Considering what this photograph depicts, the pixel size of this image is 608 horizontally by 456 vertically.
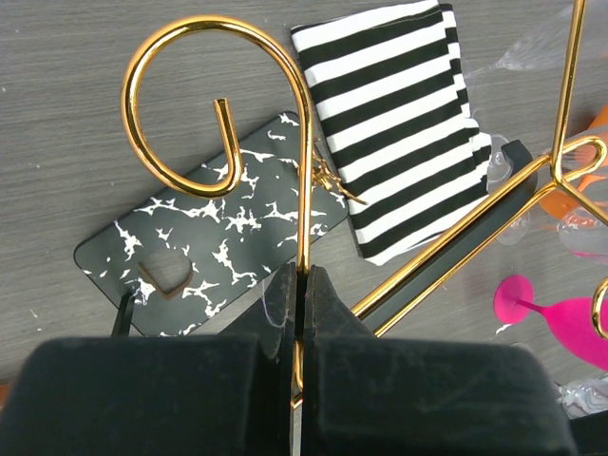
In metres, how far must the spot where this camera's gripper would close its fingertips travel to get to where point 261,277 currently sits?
0.270

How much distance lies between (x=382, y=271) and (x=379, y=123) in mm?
185

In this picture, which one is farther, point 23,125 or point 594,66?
point 594,66

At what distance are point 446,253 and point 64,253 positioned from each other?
1.198ft

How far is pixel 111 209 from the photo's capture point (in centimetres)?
37.5

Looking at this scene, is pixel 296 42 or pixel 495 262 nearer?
pixel 296 42

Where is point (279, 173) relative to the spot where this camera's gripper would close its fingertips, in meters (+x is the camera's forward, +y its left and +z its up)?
(0.255, 0.024, 0.078)

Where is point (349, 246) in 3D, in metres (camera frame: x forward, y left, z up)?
(0.461, -0.055, -0.021)

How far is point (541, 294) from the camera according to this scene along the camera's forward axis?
572 millimetres

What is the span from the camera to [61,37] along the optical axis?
0.344 meters

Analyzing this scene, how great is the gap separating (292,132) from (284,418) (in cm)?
37.0

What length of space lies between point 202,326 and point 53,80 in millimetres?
286

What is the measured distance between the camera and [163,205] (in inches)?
14.62

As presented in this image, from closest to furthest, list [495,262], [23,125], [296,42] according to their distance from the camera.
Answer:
[23,125] < [296,42] < [495,262]

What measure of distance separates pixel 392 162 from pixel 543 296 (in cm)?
34.5

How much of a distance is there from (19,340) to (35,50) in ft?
0.913

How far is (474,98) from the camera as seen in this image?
490 mm

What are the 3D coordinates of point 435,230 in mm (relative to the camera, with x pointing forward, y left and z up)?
(485, -171, -1)

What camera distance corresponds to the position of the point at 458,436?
29mm

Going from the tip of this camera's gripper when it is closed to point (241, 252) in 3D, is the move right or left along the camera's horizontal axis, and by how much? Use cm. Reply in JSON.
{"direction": "left", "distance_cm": 6.5}

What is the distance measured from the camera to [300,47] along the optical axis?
15.77 inches

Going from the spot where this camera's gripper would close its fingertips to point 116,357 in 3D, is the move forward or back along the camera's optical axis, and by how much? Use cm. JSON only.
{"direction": "back", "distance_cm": 11.6}

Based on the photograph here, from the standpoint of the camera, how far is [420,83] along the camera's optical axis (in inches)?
17.89

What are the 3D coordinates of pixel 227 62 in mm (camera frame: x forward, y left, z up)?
(391, 81, 177)

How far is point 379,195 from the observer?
17.89 inches

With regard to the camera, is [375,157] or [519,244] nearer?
[375,157]

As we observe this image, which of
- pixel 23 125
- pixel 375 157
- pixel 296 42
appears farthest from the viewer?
pixel 375 157
